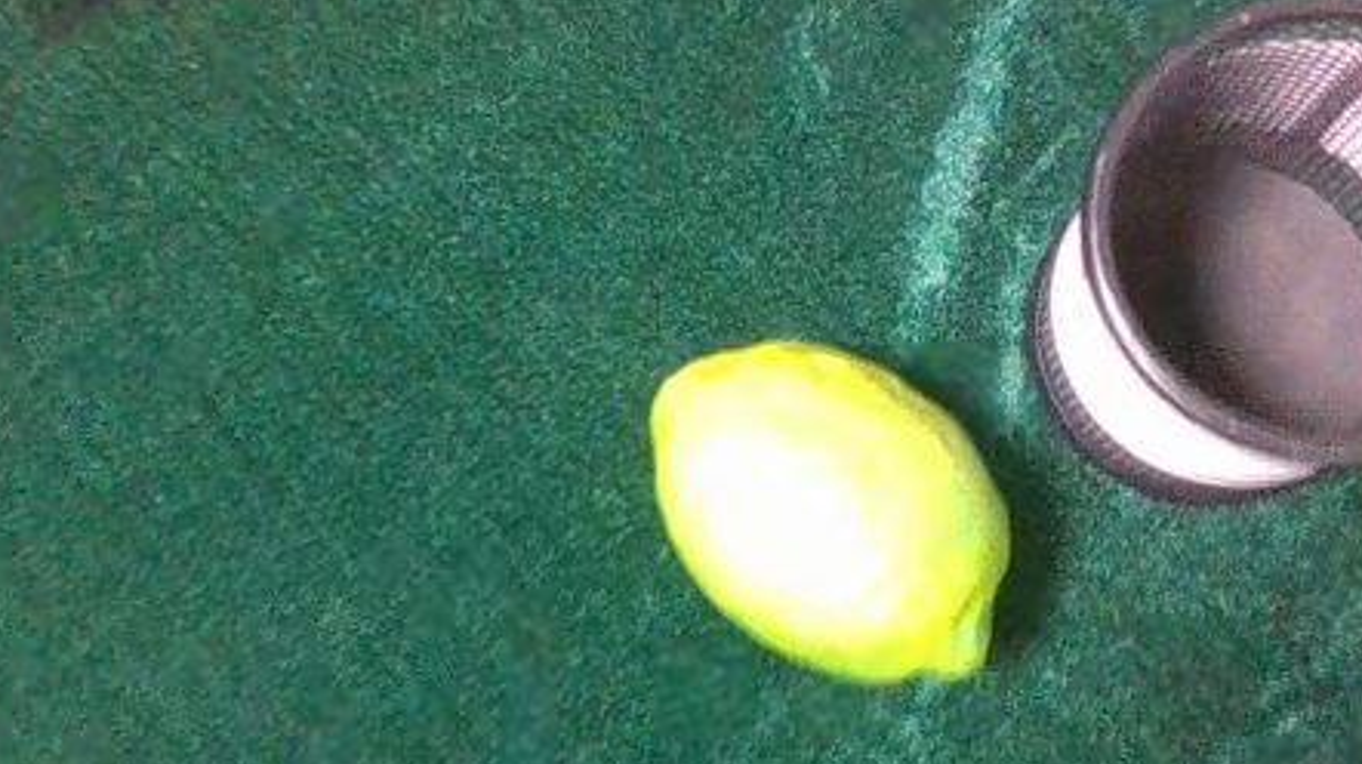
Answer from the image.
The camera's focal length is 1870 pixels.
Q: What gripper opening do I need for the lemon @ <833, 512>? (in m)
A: 0.072
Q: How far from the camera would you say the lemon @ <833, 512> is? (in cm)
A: 37.9
